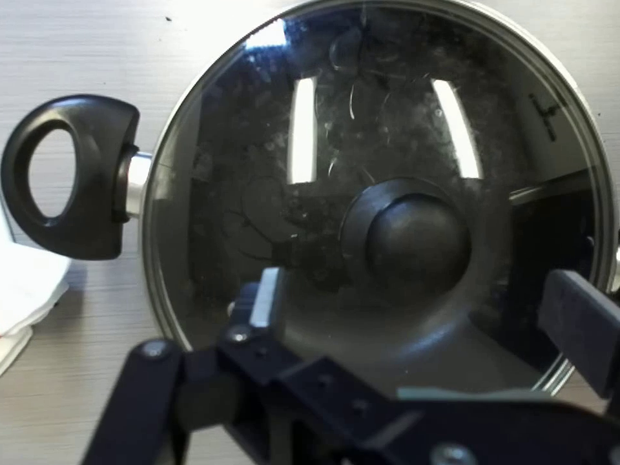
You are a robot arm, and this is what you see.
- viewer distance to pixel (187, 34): 34 centimetres
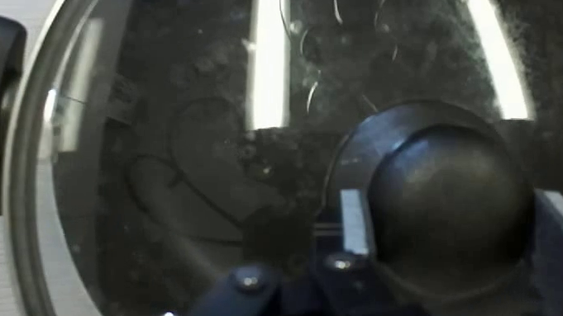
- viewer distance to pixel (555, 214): 14 centimetres
